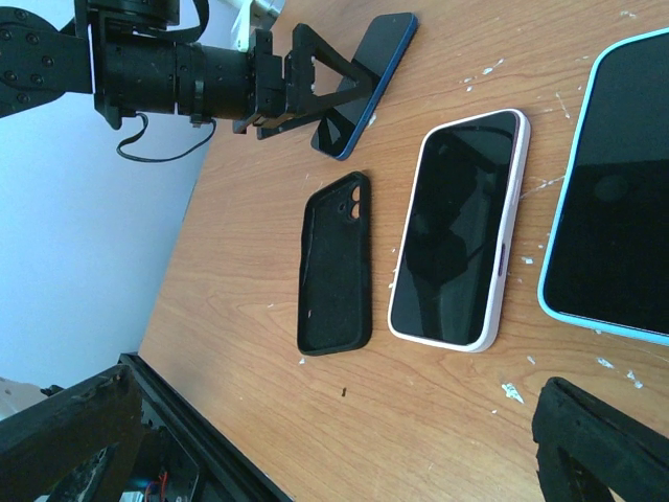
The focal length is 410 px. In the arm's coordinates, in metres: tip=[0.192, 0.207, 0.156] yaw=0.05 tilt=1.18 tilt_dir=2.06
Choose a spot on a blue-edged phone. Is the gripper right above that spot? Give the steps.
Blue-edged phone: pixel (604, 272)
Going straight down, the gripper lands at: (579, 430)
Gap right in the picture ≈ 0.033 m
Gap up in the picture ≈ 0.063 m
Picture right, in the arm's axes = (cos(yaw), sin(yaw)) = (cos(0.05), sin(0.05)) = (0.999, 0.050)
Picture up, in the arm's axes = (-sin(yaw), cos(yaw)) = (-0.050, 0.999)
Move = gap right × picture right + gap up × picture up = 0.033 × (0.999, 0.050) + 0.063 × (-0.050, 0.999) = (0.030, 0.065) m
Goal = tip + move = (0.192, 0.207) + (0.030, 0.065) = (0.222, 0.272) m
Distance to move = √(0.030² + 0.065²) = 0.072 m
Lined up (within 0.02 m)? 0.072 ≥ 0.02, so no
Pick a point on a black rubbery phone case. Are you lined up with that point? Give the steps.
Black rubbery phone case: pixel (336, 267)
Going straight down, the gripper lands at: (579, 430)
Gap right in the picture ≈ -0.151 m
Gap up in the picture ≈ 0.135 m
Picture right, in the arm's axes = (cos(yaw), sin(yaw)) = (cos(0.05), sin(0.05)) = (0.999, 0.050)
Picture up, in the arm's axes = (-sin(yaw), cos(yaw)) = (-0.050, 0.999)
Move = gap right × picture right + gap up × picture up = -0.151 × (0.999, 0.050) + 0.135 × (-0.050, 0.999) = (-0.158, 0.127) m
Goal = tip + move = (0.192, 0.207) + (-0.158, 0.127) = (0.034, 0.334) m
Distance to move = √((-0.158)² + 0.127²) = 0.203 m
Lined up (within 0.02 m)? 0.203 ≥ 0.02, so no
